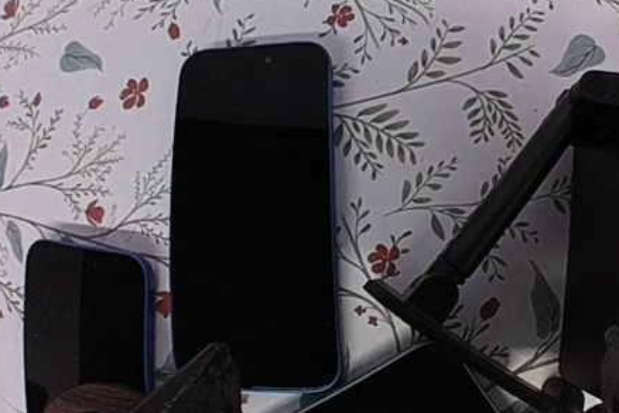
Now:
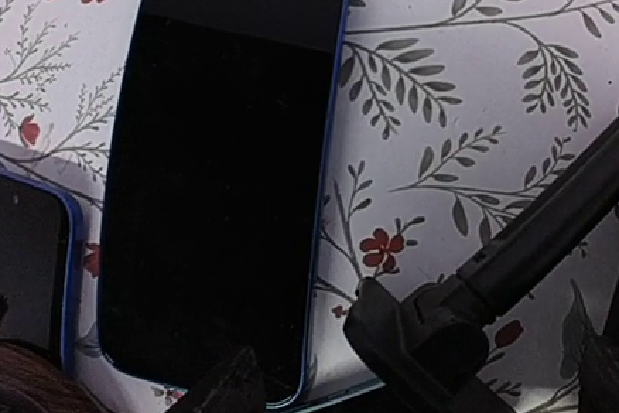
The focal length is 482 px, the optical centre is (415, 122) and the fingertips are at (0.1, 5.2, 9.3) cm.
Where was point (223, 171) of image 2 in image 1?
[260, 220]
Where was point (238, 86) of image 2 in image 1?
[262, 158]
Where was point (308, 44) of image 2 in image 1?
[307, 124]
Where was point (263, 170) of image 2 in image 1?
[290, 214]
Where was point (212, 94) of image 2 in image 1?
[244, 166]
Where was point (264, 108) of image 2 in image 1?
[284, 170]
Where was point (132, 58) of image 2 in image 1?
[176, 149]
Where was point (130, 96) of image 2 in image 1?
[180, 176]
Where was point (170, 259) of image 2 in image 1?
[228, 291]
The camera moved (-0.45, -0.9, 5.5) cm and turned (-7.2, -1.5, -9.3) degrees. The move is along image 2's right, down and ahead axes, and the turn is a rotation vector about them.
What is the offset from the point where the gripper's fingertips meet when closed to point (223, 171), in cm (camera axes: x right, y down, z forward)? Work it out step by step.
In image 1: (260, 220)
Lens distortion: small
Without the rotation = (260, 220) rotated by (7.2, 1.5, 9.3) degrees = (267, 133)
Shift in x = 267 - 223 = 44 px
Pixels from centre = 267 - 415 = -148 px
Depth = (focal length * move right - pixels from centre * move ahead) / shift = (482 * (-0.45) - (-148) * 5.5) / 44 = (-216.9 - (-814)) / 44 = 597.1 / 44 = 13.6 cm
Right of the camera ≈ -5.7 cm
Down from the camera ≈ 1.5 cm
From the fingertips = (right, down, depth) - fingertips = (-5.7, 1.5, 13.6) - (0.1, 5.2, 9.3) = (-5.8, -3.7, 4.3) cm
Between the fingers? no
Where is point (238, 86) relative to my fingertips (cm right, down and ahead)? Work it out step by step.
In image 1: (262, 158)
Lens distortion: small
Without the rotation = (262, 158) rotated by (7.2, 1.5, 9.3) degrees = (277, 74)
Shift in x = 277 - 238 = 39 px
Pixels from centre = 277 - 415 = -138 px
Depth = (focal length * move right - pixels from centre * move ahead) / shift = (482 * (-0.45) - (-138) * 5.5) / 39 = (-216.9 - (-759)) / 39 = 542.1 / 39 = 13.9 cm
Right of the camera ≈ -5.4 cm
Down from the camera ≈ -1.1 cm
From the fingertips = (right, down, depth) - fingertips = (-5.4, -1.1, 13.9) - (0.1, 5.2, 9.3) = (-5.5, -6.3, 4.6) cm
Between the fingers? no
